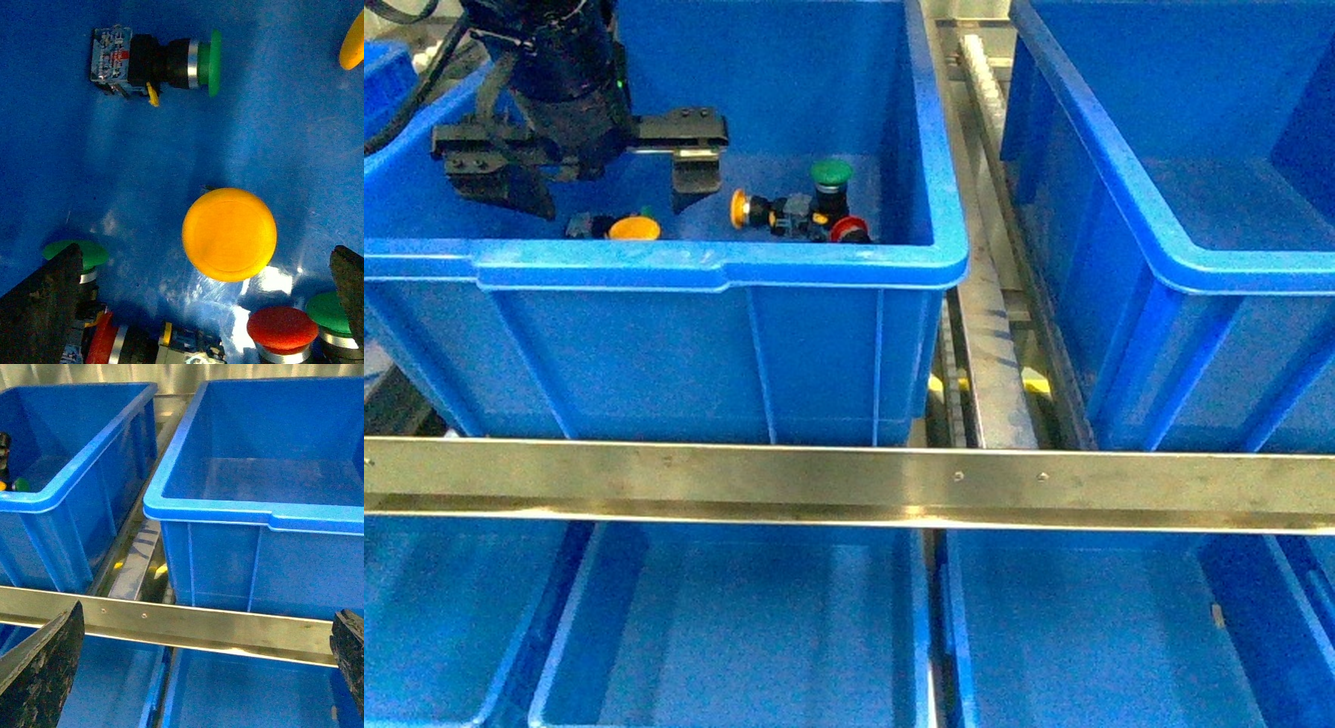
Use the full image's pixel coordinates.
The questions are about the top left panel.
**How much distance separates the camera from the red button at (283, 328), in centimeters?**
About 15.8 centimeters from the camera.

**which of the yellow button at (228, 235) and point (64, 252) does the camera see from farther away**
The yellow button at (228, 235) is more distant.

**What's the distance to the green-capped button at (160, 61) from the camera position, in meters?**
0.164 meters or so.

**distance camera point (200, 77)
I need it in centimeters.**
Roughly 16.3 centimeters from the viewpoint.

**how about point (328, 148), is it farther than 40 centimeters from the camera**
No.

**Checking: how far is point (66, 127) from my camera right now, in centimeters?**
17.4 centimeters from the camera.

